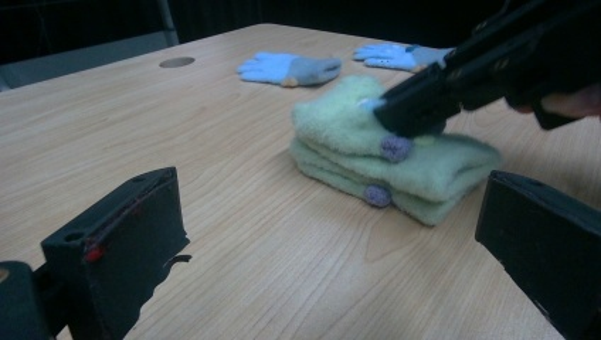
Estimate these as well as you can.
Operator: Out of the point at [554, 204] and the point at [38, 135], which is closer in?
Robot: The point at [554, 204].
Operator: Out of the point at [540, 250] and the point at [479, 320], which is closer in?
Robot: The point at [540, 250].
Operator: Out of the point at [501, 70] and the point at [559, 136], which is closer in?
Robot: The point at [501, 70].
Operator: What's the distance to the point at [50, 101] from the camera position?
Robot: Around 34.4 centimetres.
